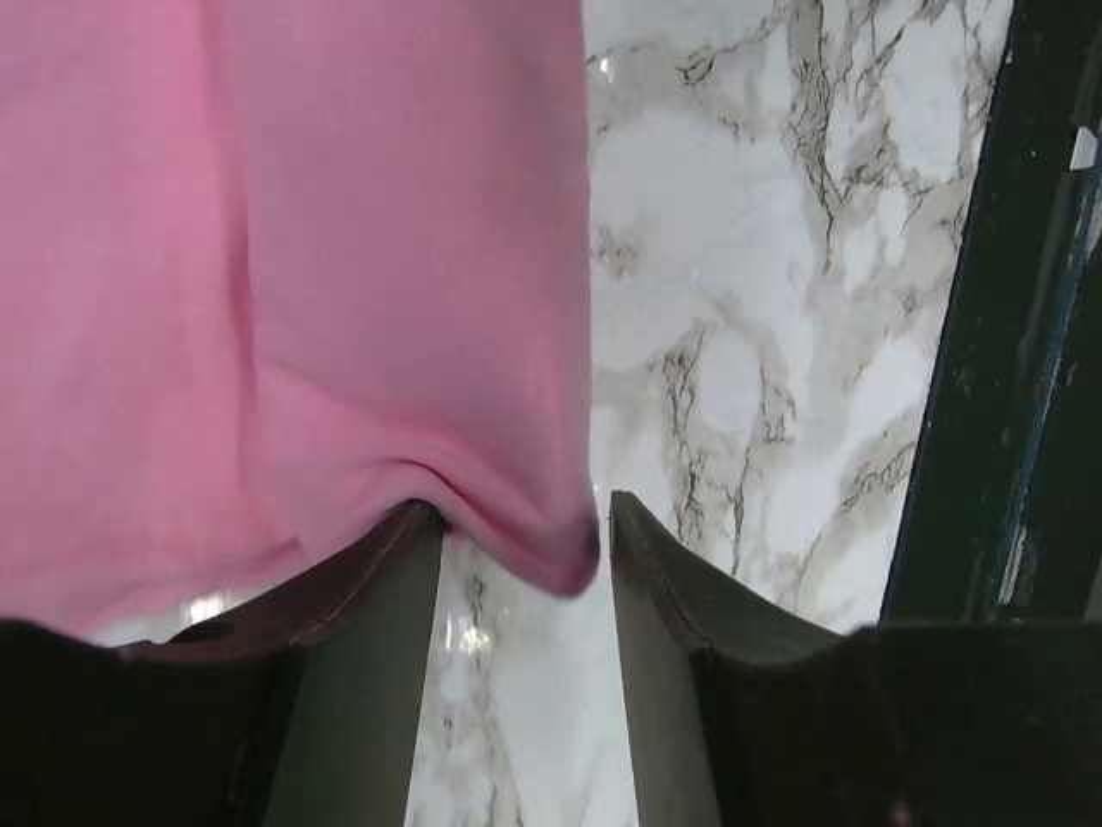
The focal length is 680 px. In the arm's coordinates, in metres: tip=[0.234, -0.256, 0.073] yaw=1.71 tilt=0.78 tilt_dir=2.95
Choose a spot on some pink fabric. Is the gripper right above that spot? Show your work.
Pink fabric: at (297, 245)
Going straight down, the gripper lands at: (523, 503)
Gap right in the picture ≈ -0.046 m
Gap up in the picture ≈ 0.057 m
Picture right, in the arm's axes = (cos(yaw), sin(yaw)) = (cos(1.71), sin(1.71)) = (-0.139, 0.990)
Picture up, in the arm's axes = (-sin(yaw), cos(yaw)) = (-0.990, -0.139)
Move = gap right × picture right + gap up × picture up = -0.046 × (-0.139, 0.990) + 0.057 × (-0.990, -0.139) = (-0.050, -0.053) m
New position = tip + move = (0.234, -0.256) + (-0.050, -0.053) = (0.184, -0.309) m
Length of the move = √((-0.050)² + (-0.053)²) = 0.073 m
Lined up (within 0.02 m)? 0.073 ≥ 0.02, so no
